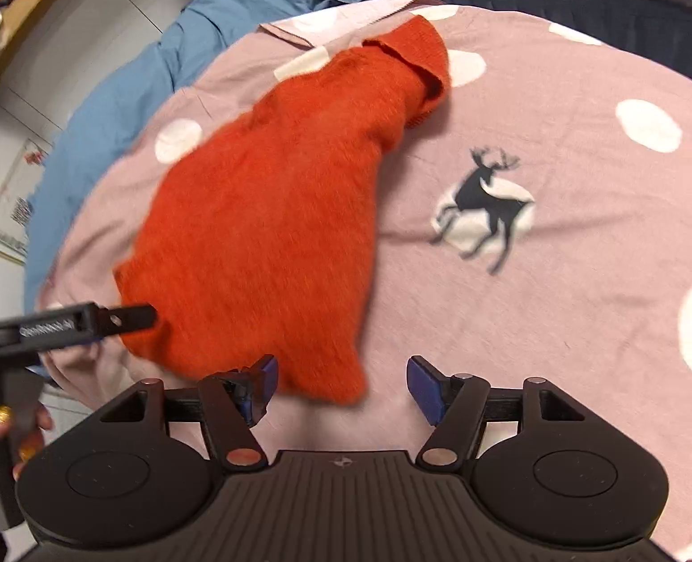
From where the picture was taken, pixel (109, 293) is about 12.6 in away.
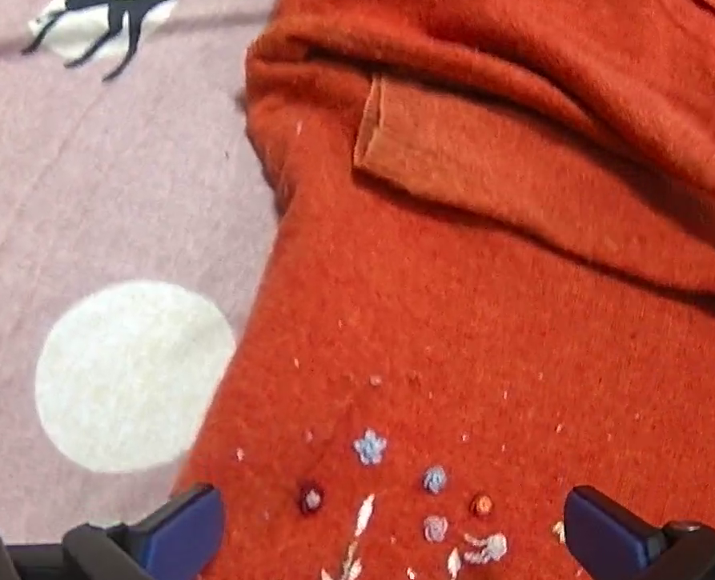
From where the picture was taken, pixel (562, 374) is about 8.8 in away.
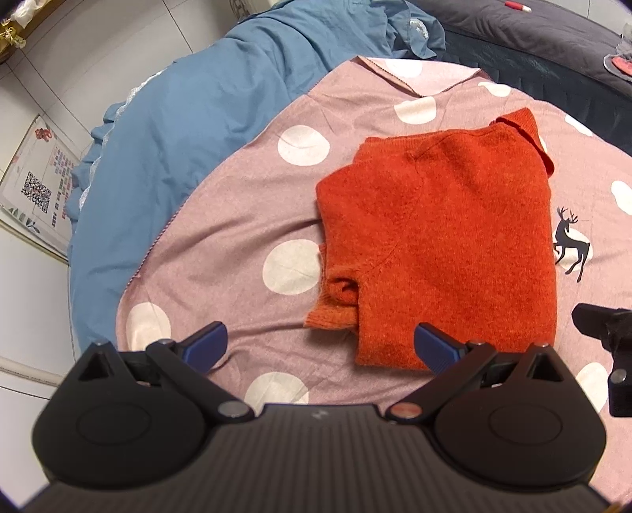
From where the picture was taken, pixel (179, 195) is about 12.2 in away.
